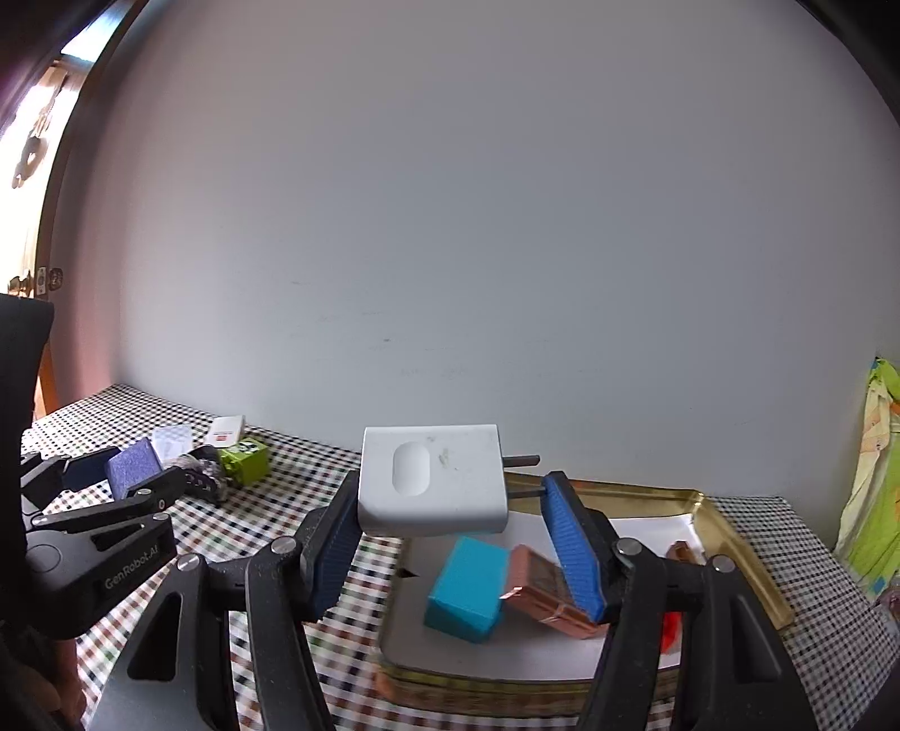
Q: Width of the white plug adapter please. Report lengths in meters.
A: 0.045 meters
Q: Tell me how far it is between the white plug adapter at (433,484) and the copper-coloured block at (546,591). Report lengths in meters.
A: 0.129 meters
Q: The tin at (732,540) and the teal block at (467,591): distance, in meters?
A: 0.243 meters
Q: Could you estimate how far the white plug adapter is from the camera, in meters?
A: 0.103 meters
